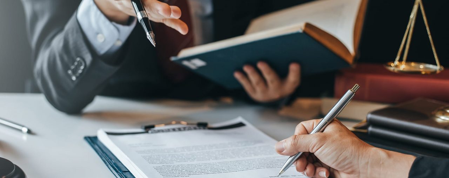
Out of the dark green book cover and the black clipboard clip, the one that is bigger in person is the dark green book cover.
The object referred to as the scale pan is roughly 8.1 centimeters long.
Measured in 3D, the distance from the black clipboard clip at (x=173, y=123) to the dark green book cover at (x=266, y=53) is 16.5 centimeters.
